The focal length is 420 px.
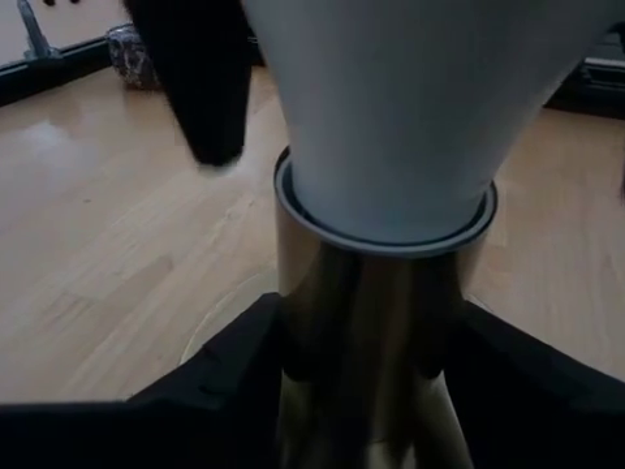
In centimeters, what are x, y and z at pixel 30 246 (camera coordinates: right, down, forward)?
(-10.7, 0.5, 16.1)

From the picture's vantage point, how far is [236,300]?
0.457 ft

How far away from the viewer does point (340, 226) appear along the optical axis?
0.065 m

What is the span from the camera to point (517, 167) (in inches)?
8.36

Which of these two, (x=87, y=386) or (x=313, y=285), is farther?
(x=87, y=386)

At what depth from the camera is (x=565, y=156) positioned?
22.1 cm

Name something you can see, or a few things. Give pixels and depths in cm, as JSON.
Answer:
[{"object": "brass socket", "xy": [373, 339], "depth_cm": 7.5}]

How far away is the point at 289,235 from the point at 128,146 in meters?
0.187

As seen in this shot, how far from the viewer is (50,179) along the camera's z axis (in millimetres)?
202

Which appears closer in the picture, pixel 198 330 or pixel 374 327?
pixel 374 327

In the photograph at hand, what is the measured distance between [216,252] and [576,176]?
17.7cm

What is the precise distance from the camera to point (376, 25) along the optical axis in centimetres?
4.5

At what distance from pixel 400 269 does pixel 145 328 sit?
9.5 cm

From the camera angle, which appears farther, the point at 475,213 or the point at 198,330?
the point at 198,330

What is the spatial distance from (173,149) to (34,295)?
0.353 ft

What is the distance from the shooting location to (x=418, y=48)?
0.147 feet

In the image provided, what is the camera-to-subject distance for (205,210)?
0.597ft

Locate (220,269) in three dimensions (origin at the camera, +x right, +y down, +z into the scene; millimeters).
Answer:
(-33, 12, 153)
